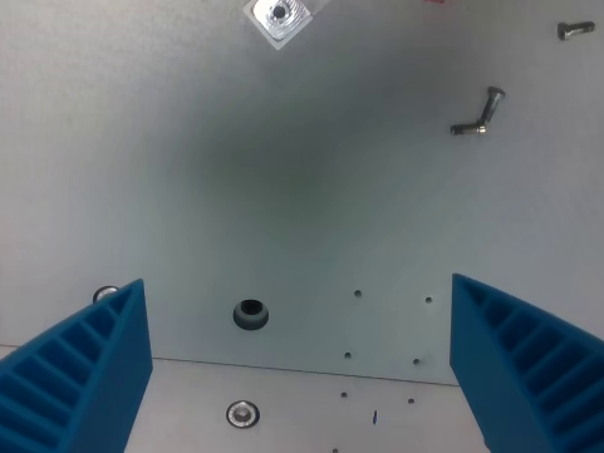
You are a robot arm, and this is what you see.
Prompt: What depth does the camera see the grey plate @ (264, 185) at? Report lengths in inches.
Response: 14.2 in

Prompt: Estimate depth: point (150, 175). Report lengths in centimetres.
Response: 35.6 cm

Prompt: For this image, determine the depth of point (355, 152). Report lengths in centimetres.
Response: 35.5 cm

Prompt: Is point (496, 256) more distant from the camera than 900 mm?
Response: no

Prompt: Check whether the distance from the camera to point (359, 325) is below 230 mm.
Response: no

